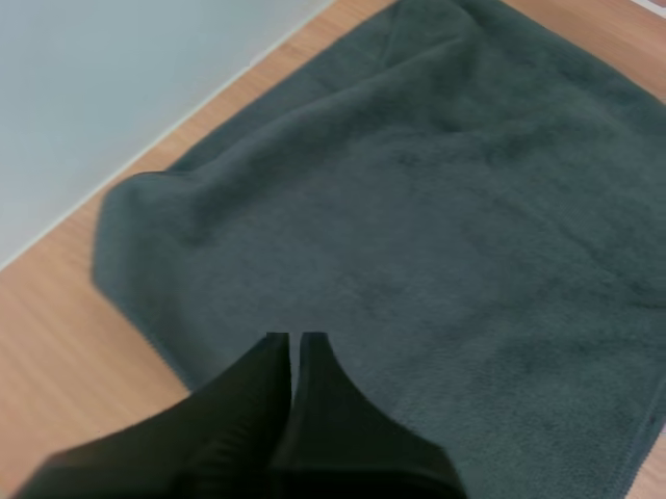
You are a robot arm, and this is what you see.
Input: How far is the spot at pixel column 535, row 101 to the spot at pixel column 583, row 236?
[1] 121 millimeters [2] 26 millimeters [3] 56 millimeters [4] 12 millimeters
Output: 1
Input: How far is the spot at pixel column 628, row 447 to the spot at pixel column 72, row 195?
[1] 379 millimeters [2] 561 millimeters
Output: 1
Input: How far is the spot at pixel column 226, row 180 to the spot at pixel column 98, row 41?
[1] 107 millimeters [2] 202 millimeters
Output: 1
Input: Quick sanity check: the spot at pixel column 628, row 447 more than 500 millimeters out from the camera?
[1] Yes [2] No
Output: 2
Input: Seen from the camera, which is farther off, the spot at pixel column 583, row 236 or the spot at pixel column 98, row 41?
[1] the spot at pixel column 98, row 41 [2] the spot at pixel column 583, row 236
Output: 2
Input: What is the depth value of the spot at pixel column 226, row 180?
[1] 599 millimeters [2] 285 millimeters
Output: 2
